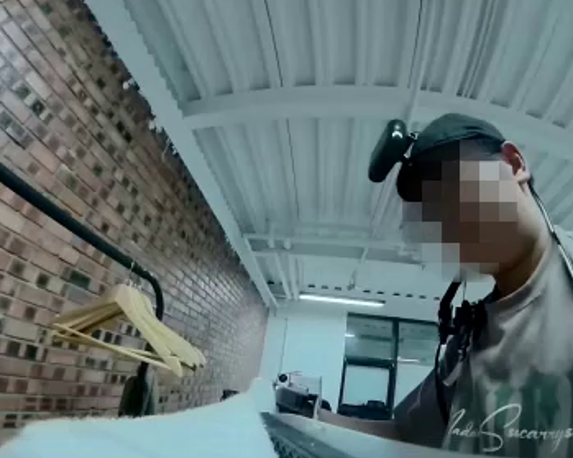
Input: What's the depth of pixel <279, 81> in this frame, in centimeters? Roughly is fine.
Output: ~150 centimeters
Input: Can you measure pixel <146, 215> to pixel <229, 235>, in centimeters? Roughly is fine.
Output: ~118 centimeters
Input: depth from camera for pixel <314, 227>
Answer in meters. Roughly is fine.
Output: ~2.81 meters
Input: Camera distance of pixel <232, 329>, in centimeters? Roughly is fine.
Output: ~243 centimeters
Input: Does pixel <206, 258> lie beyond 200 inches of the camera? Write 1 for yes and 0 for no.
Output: 0
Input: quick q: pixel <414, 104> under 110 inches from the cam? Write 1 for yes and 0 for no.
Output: 1
